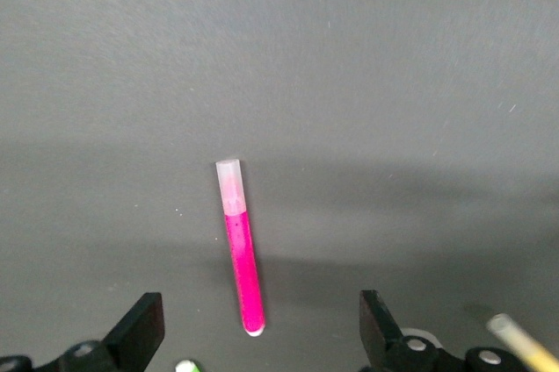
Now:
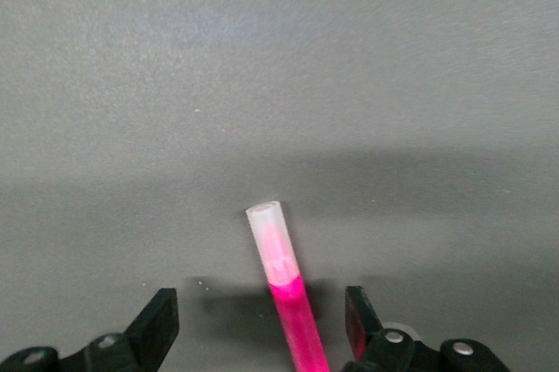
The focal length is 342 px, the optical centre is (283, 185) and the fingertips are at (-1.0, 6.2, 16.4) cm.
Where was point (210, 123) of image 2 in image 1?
[199, 99]
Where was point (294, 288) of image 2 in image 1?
[241, 220]
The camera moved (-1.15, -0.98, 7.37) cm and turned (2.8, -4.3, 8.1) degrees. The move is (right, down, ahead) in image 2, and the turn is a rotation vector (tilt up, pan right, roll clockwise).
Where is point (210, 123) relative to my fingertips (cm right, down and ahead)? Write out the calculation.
Same point in image 1: (199, 99)
Lens distortion: small
Without the rotation = (199, 99) rotated by (-2.8, 4.3, -8.1) degrees = (217, 128)
Shift in x = 217 - 210 = 7 px, too small to triangulate
Depth ~ 14.8 cm
Right of the camera = (x - centre x) * depth / focal length = (210 - 283) * 14.8 / 342 = -3.2 cm
Down from the camera = (y - centre y) * depth / focal length = (123 - 185) * 14.8 / 342 = -2.7 cm
From the fingertips = (right, down, depth) - fingertips = (-3.2, -2.7, 14.8) - (-1.0, 6.2, 16.4) = (-2.2, -8.9, -1.6) cm
Is that point where the fingertips would close? no
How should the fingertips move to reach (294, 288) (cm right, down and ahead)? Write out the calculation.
Same point in image 1: (241, 220)
Lens distortion: small
Without the rotation = (241, 220) rotated by (-2.8, 4.3, -8.1) degrees = (273, 240)
Shift in y = 240 - 288 = -48 px
Pixels from centre = 240 - 185 = 55 px
Depth = (focal length * move down - pixels from centre * move ahead) / shift = (342 * (-0.98) - 55 * 7.37) / (-48) = (-335.16 - 405.35) / (-48) = -740.51 / (-48) = 15.4 cm
Right of the camera = (x - centre x) * depth / focal length = (294 - 283) * 15.4 / 342 = 0.5 cm
Down from the camera = (y - centre y) * depth / focal length = (288 - 185) * 15.4 / 342 = 4.6 cm
From the fingertips = (right, down, depth) - fingertips = (0.5, 4.6, 15.4) - (-1.0, 6.2, 16.4) = (1.5, -1.6, -1.0) cm
Is that point where the fingertips would close? maybe
